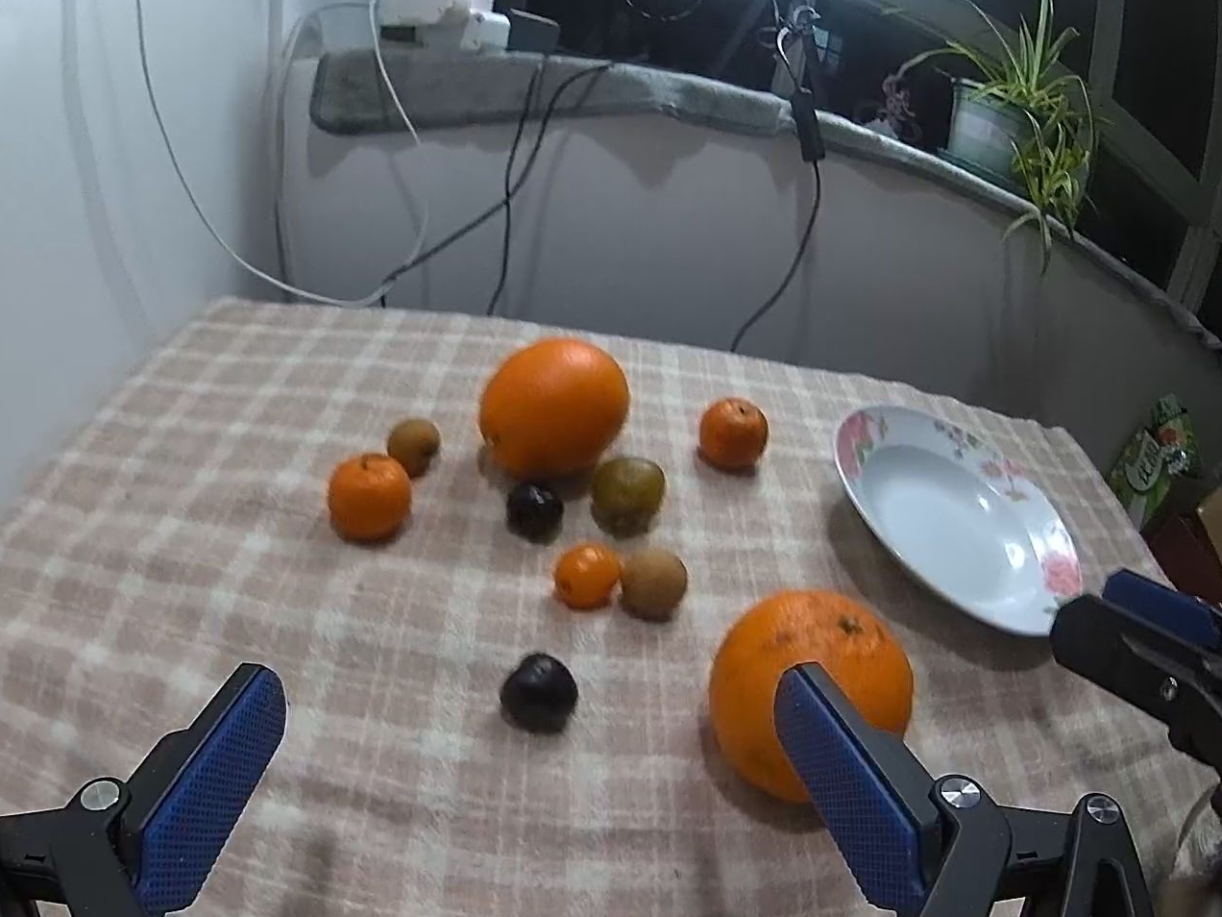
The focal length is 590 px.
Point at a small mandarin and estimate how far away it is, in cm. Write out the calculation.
Pixel: (588, 575)
Edge pixels: (586, 542), (586, 610)
Apparent size = 610 − 542 = 68 px
True size ≈ 2.6 cm
Depth = focal length × true size ÷ apparent size = 590 × 2.6 ÷ 68 = 22.6 cm
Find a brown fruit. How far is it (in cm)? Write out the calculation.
Pixel: (653, 582)
Edge pixels: (653, 621), (655, 548)
Apparent size = √((655 − 653)² + (621 − 548)²) = 73 px
True size ≈ 2.8 cm
Depth = focal length × true size ÷ apparent size = 590 × 2.8 ÷ 73 = 22.6 cm
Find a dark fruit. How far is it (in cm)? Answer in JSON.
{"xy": [538, 690], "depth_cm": 18.1}
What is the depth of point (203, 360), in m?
0.34
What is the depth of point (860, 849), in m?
0.07
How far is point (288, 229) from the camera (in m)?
0.52
